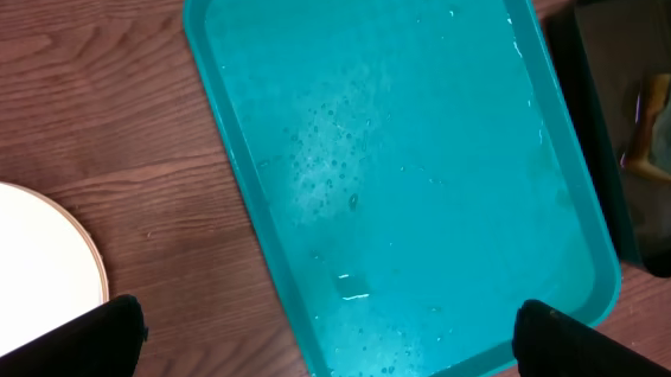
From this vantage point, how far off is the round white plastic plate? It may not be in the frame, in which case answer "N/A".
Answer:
11.5 inches.
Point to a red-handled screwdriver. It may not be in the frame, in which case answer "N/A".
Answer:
N/A
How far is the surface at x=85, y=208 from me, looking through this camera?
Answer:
12.1 inches.
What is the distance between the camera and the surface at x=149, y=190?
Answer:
12.4 inches.
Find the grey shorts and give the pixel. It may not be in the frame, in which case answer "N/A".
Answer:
N/A
